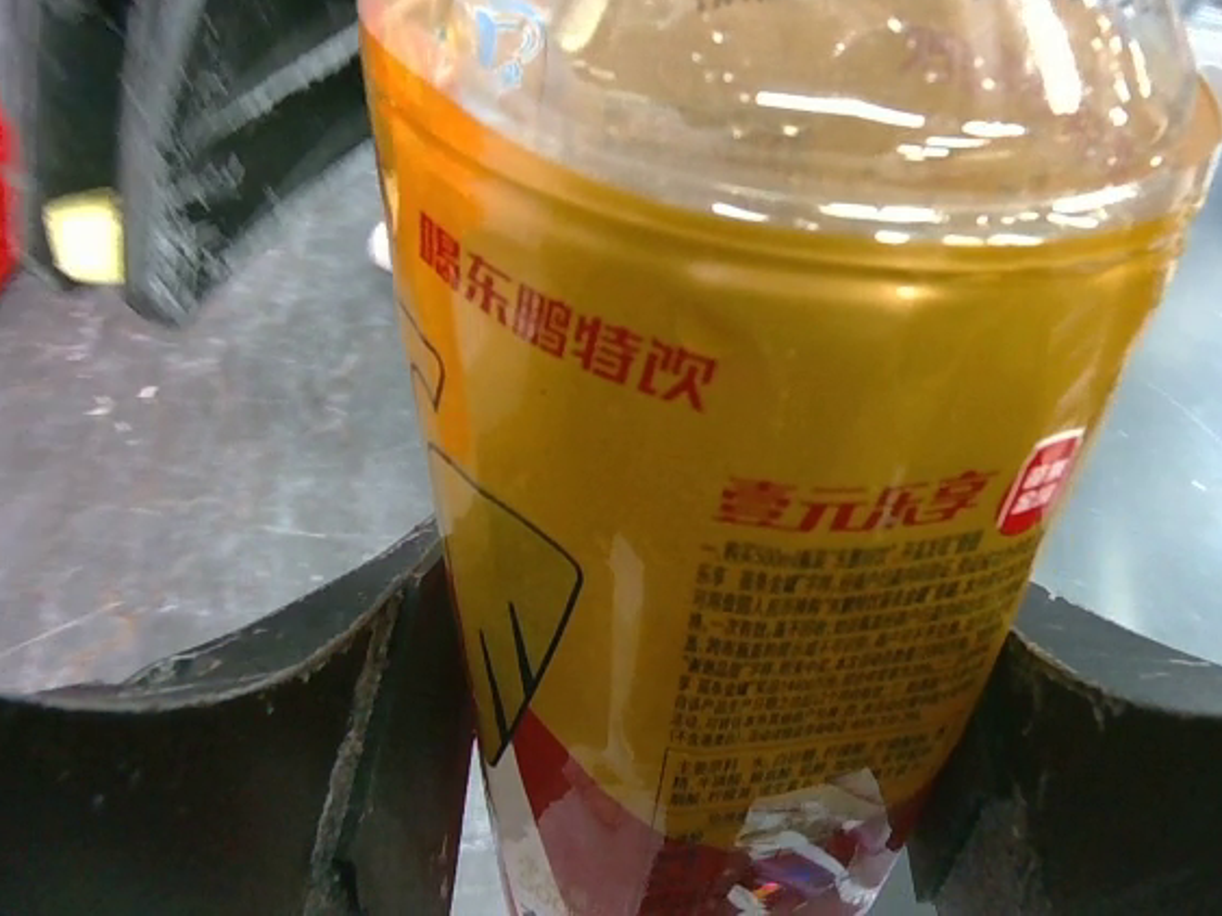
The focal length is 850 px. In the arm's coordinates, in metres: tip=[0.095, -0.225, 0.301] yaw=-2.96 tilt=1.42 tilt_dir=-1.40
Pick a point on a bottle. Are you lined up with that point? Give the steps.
Bottle: at (797, 187)
Spot straight below the gripper: (689, 509)
Gap right in the picture ~ 0.001 m
Gap up in the picture ~ -0.025 m (measured parallel to the ground, though from here the point appears above the landing spot)
Picture right, in the arm's axes = (cos(yaw), sin(yaw)) = (cos(-2.96), sin(-2.96)) = (-0.984, -0.181)
Picture up, in the arm's axes = (-sin(yaw), cos(yaw)) = (0.181, -0.984)
Move = gap right * picture right + gap up * picture up = 0.001 * (-0.984, -0.181) + (-0.025) * (0.181, -0.984) = (-0.006, 0.024) m
Target = tip + move = (0.095, -0.225) + (-0.006, 0.024) = (0.089, -0.201) m
Length of the move = sqrt((-0.006)**2 + 0.024**2) = 0.025 m
Lined up (within 0.02 m)? 0.025 >= 0.02, so no
